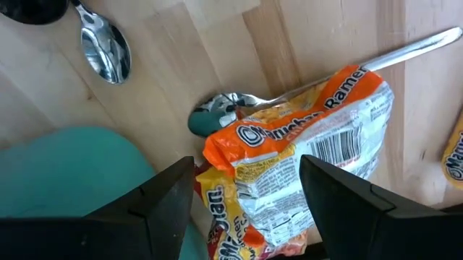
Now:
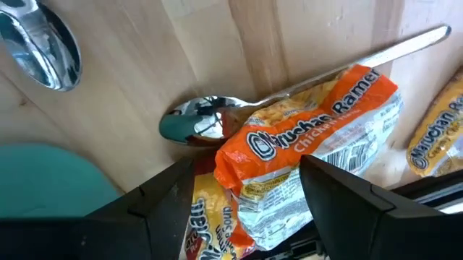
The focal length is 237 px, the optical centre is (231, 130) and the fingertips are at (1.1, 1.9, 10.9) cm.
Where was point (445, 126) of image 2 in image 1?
out of view
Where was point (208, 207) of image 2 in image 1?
[227, 196]
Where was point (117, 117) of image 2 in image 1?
[155, 111]
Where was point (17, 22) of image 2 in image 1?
[92, 34]
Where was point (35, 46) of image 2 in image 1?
[100, 48]
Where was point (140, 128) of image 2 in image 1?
[173, 123]
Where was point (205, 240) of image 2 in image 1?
[224, 229]
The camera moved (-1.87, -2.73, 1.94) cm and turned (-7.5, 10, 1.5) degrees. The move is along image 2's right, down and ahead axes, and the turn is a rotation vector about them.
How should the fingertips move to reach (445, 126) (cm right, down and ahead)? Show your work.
Match in image 1: out of view, so can't triangulate
Estimated depth ≈ 20.2 cm
Right of the camera ≈ 18.5 cm
Down from the camera ≈ -0.4 cm
From the fingertips = (right, down, depth) - fingertips = (18.5, -0.4, 20.2) - (1.1, 1.9, 10.9) = (17.4, -2.3, 9.3) cm
Between the fingers? no
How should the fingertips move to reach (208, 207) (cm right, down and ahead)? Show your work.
Match in image 1: (227, 196)
Lens distortion: small
Without the rotation = (227, 196) rotated by (7.5, -10, -1.5) degrees = (187, 165)
Shift in y = 165 - 207 = -42 px
Pixels from centre = 165 - 130 = 35 px
Depth = (focal length * move down - pixels from centre * move ahead) / shift = (237 * (-2.73) - 35 * 1.94) / (-42) = (-647.01 - 67.9) / (-42) = -714.91 / (-42) = 17.0 cm
Right of the camera = (x - centre x) * depth / focal length = (208 - 231) * 17.0 / 237 = -1.6 cm
Down from the camera = (y - centre y) * depth / focal length = (207 - 130) * 17.0 / 237 = 5.5 cm
From the fingertips = (right, down, depth) - fingertips = (-1.6, 5.5, 17.0) - (1.1, 1.9, 10.9) = (-2.7, 3.6, 6.1) cm
Between the fingers? no
